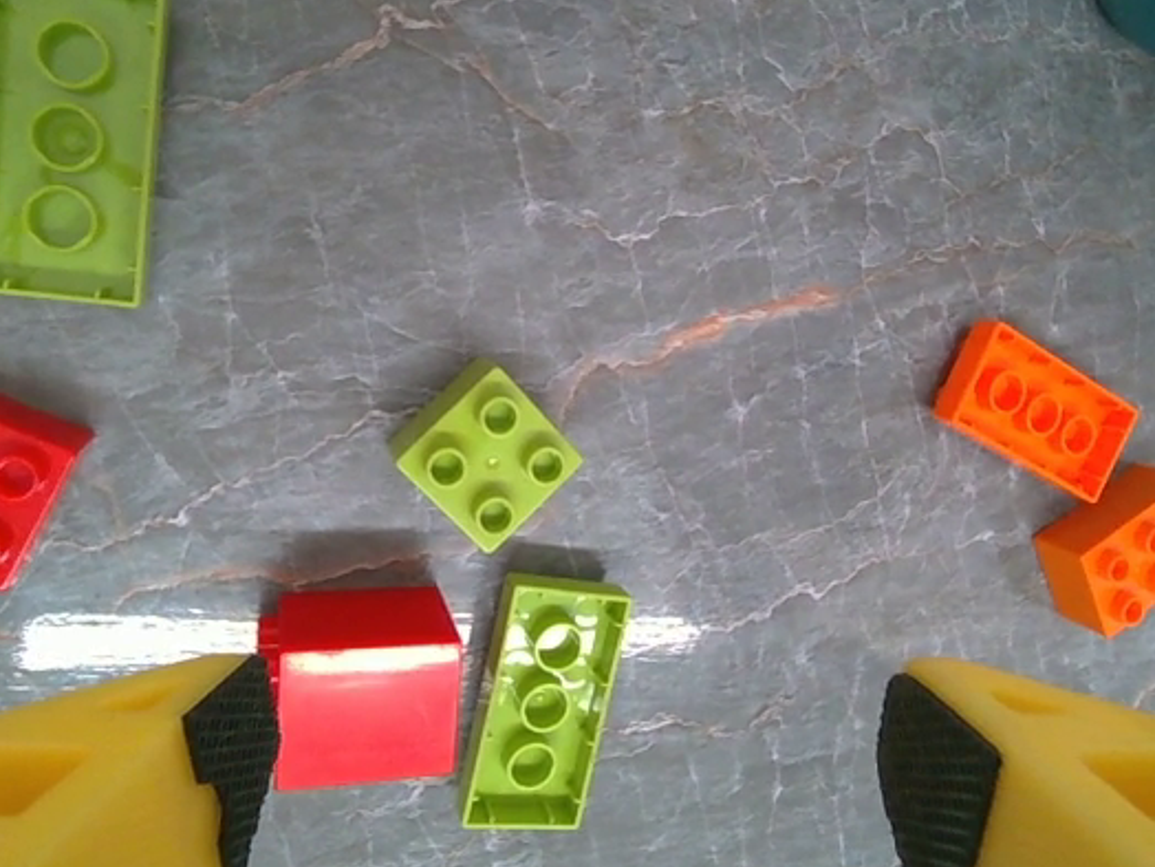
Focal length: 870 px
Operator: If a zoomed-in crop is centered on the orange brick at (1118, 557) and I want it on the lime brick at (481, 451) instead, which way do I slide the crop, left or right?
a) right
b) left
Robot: b)
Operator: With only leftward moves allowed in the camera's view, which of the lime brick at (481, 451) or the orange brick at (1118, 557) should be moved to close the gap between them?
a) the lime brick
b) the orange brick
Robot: b)
